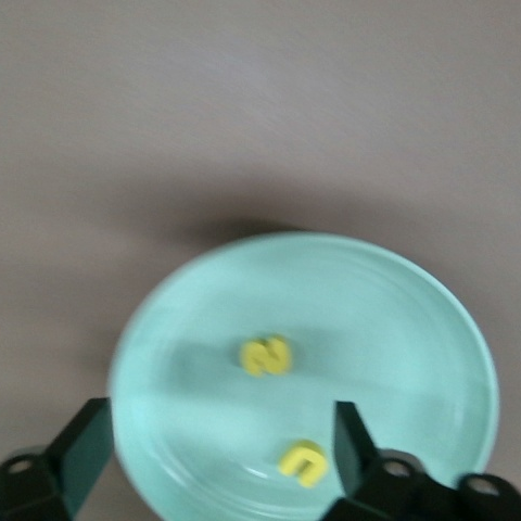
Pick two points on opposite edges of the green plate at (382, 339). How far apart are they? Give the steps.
Physical span ~ 18.9 cm
Opposite edges: (111, 396), (489, 356)
Apparent span = sqrt((489 - 111)**2 + (396 - 356)**2) = 380 px
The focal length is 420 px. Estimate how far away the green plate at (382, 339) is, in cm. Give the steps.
Distance = focal length * physical span / apparent span = 420 * 18.9 / 380 = 20.9 cm
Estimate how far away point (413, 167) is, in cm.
20.5
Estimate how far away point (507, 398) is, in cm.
23.4
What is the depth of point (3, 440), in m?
0.254
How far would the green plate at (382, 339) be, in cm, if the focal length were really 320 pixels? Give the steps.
Distance = focal length * physical span / apparent span = 320 * 18.9 / 380 = 15.9 cm
